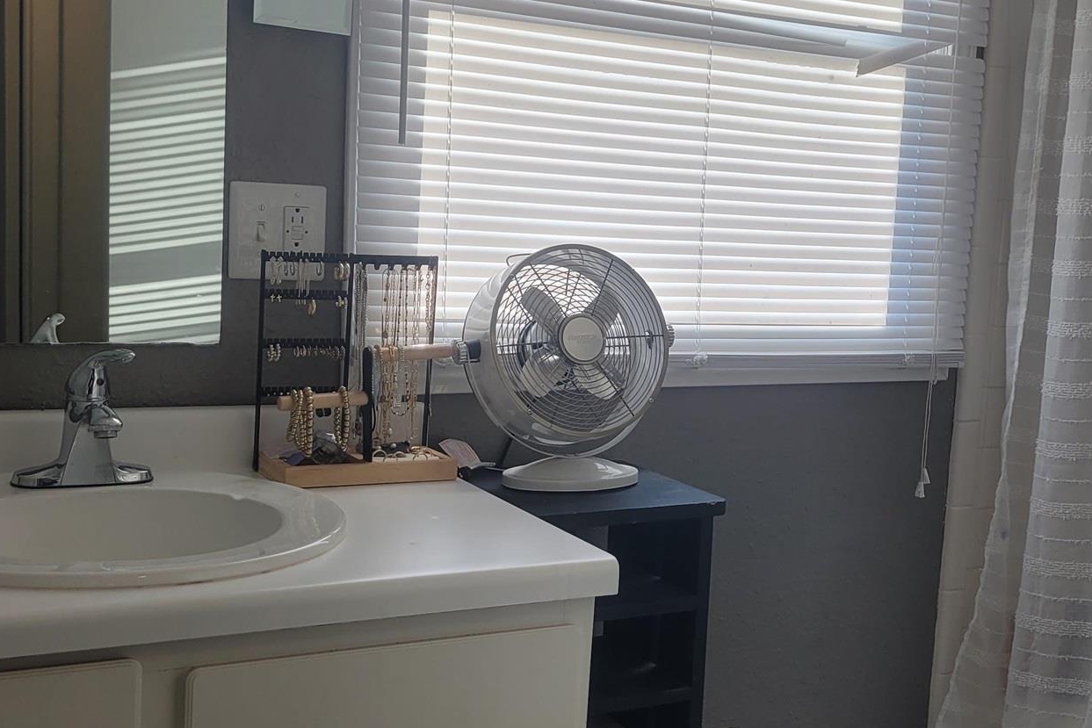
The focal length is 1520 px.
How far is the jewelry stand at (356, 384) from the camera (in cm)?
196.7
